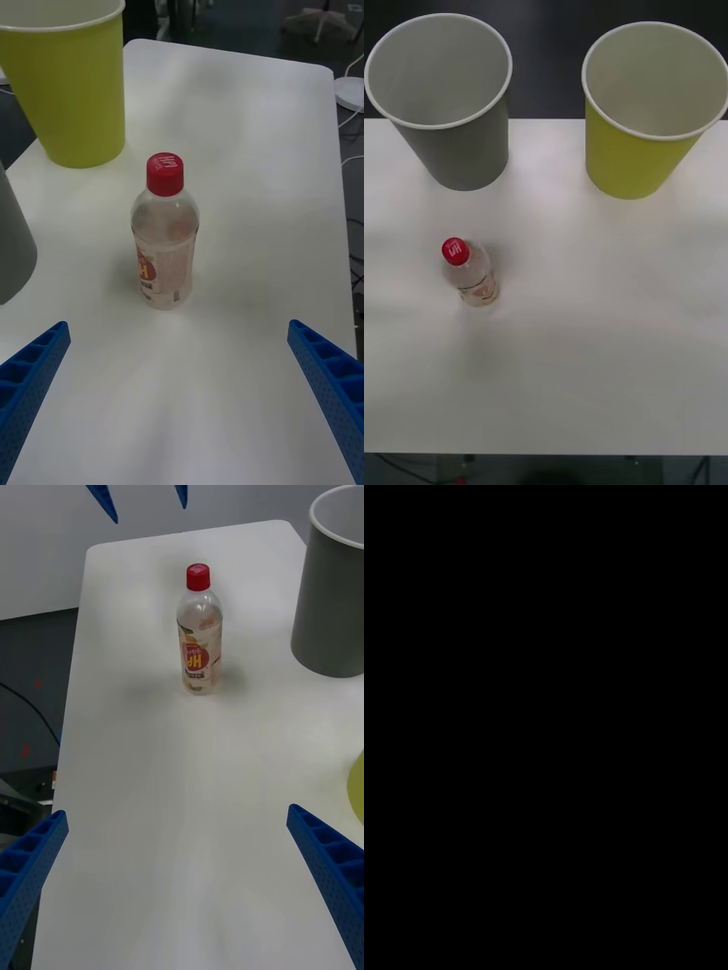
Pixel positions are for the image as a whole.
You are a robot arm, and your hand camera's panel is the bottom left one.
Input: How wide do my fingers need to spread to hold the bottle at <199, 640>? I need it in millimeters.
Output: 60 mm
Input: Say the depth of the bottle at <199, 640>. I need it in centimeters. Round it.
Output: 41 cm
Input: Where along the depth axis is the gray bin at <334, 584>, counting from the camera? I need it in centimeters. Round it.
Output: 42 cm
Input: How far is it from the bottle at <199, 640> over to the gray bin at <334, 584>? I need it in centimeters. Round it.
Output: 21 cm
